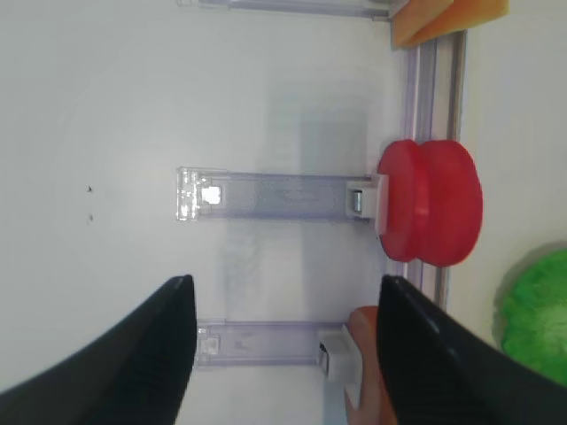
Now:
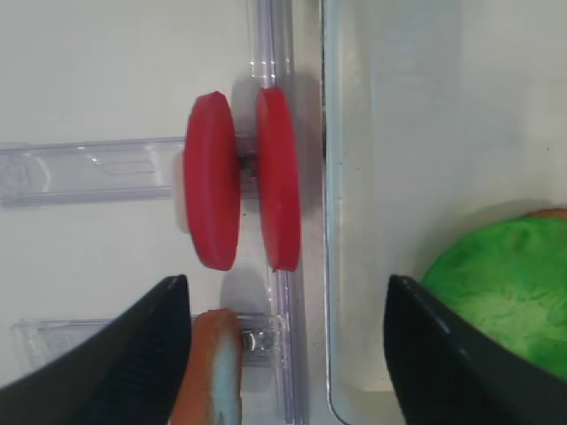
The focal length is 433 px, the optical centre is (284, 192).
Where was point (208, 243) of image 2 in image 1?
[425, 231]
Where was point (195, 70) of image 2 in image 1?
[360, 130]
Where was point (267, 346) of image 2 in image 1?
hidden
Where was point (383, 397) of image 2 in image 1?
hidden
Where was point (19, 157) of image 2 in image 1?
[218, 180]
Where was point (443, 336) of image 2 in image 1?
on the gripper
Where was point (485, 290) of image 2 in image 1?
[552, 302]
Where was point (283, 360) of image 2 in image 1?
hidden
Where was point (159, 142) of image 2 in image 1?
[325, 178]
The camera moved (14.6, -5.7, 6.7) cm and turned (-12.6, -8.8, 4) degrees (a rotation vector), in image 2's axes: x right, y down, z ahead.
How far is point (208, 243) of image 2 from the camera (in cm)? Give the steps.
Match in image 1: (425, 231)
Lens distortion: small
Without the rotation = (425, 231) rotated by (12.6, 8.8, -4) degrees = (504, 121)
Disparity in x = 504 − 208 = 296 px
Pixels from centre = 504 − 284 = 220 px
Depth = (focal length × move right − pixels from centre × move ahead) ÷ disparity = (433 × 14.6 − 220 × 6.7) ÷ 296 = (6321.8 − 1474) ÷ 296 = 4847.8 ÷ 296 = 16.4 cm
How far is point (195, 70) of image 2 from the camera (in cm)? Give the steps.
Match in image 1: (360, 130)
Lens distortion: small
Without the rotation = (360, 130) rotated by (12.6, 8.8, -4) degrees = (430, 15)
Disparity in x = 430 − 195 = 235 px
Pixels from centre = 430 − 284 = 146 px
Depth = (focal length × move right − pixels from centre × move ahead) ÷ disparity = (433 × 14.6 − 146 × 6.7) ÷ 235 = (6321.8 − 978.2) ÷ 235 = 5343.6 ÷ 235 = 22.7 cm
